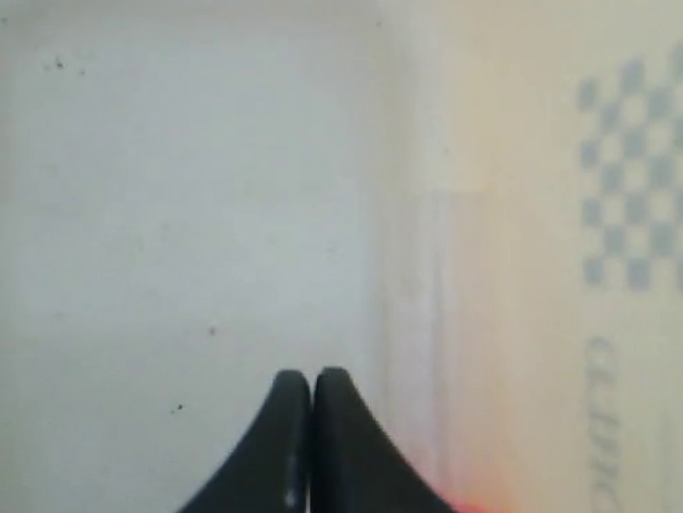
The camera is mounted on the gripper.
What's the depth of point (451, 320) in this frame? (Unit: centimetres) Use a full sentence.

Measured from the camera, point (451, 320) is 19.2 cm away.

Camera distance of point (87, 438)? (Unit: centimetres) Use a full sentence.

The depth of point (87, 438) is 17.1 cm.

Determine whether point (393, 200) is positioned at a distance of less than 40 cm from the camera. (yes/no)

Yes

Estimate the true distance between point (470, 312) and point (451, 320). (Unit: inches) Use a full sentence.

The straight-line distance between point (470, 312) and point (451, 320) is 0.2 in.

